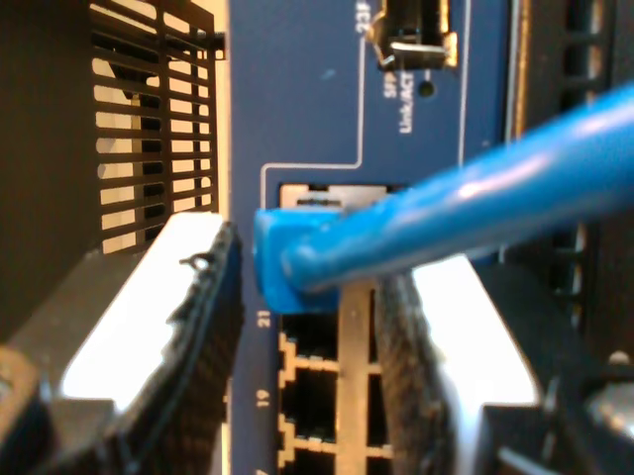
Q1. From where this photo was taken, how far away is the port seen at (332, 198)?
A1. Approx. 10 centimeters

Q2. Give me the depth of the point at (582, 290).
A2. Approx. 8 centimeters

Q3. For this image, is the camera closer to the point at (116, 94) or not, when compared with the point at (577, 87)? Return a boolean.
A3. False

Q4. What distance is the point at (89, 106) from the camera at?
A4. Approx. 32 centimeters

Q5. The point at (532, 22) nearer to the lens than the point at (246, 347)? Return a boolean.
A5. True

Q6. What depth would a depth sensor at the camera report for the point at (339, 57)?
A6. Approx. 9 centimeters

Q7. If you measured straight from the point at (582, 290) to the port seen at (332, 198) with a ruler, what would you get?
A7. Approx. 4 centimeters

